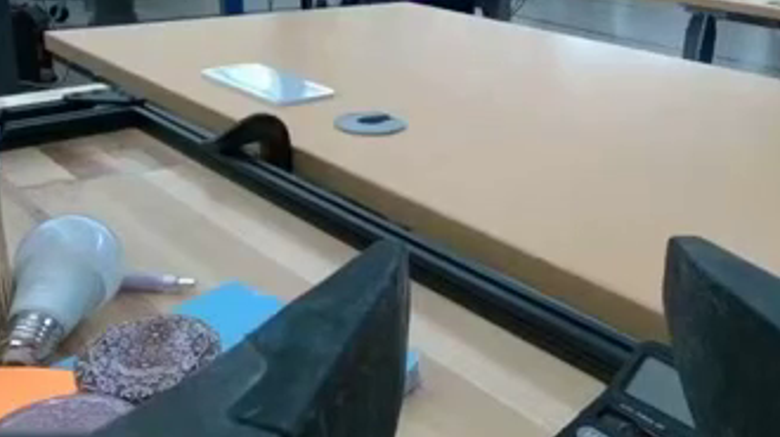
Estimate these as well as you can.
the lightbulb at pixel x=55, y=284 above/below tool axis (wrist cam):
156 millimetres down
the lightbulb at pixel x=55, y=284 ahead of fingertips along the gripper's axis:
267 millimetres
